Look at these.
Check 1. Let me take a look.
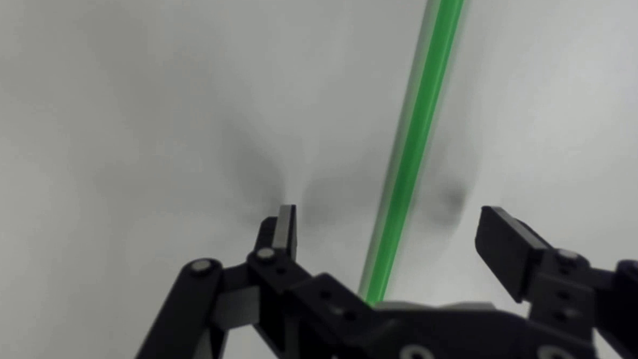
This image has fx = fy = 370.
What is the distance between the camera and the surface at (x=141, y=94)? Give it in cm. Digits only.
14.5
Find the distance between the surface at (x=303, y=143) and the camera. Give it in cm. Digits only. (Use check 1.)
15.6
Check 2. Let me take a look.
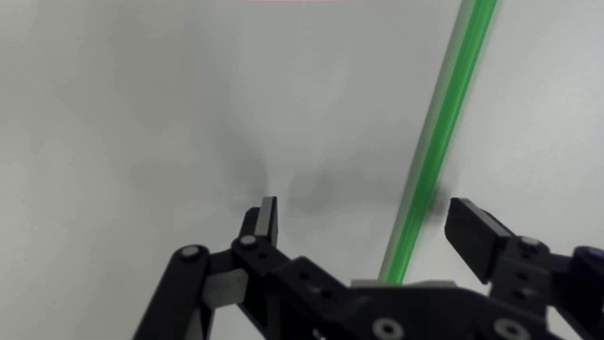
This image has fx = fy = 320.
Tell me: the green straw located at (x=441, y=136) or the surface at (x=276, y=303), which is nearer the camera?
surface at (x=276, y=303)
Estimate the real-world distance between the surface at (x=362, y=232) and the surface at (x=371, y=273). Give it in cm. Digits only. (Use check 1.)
2.3
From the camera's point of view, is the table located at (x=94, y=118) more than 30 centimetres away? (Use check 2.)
Nope.
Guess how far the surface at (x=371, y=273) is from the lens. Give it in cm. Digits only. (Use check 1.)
18.1
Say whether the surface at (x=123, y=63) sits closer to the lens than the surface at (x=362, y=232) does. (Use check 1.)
Yep.
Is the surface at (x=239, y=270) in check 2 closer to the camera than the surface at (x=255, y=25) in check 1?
Yep.
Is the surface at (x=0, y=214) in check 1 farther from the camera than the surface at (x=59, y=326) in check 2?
Nope.
